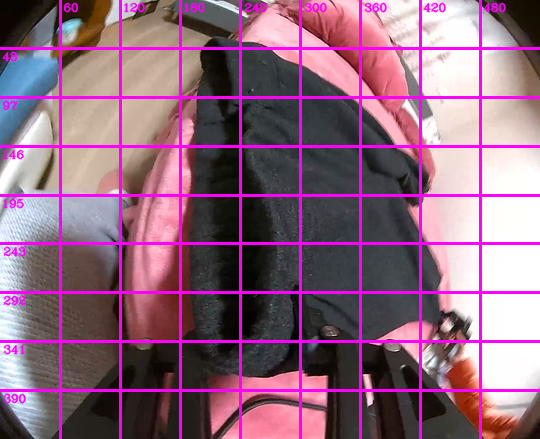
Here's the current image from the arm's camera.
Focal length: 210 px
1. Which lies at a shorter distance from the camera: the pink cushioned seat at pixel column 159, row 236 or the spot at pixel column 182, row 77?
the pink cushioned seat at pixel column 159, row 236
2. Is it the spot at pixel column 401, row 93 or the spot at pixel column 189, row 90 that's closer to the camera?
the spot at pixel column 189, row 90
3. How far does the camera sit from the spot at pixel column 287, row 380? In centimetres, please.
approximately 13.2 centimetres
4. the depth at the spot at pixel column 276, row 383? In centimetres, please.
approximately 12.6 centimetres
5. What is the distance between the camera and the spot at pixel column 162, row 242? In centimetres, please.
approximately 11.4 centimetres
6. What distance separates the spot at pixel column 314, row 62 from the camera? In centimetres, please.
approximately 34.5 centimetres
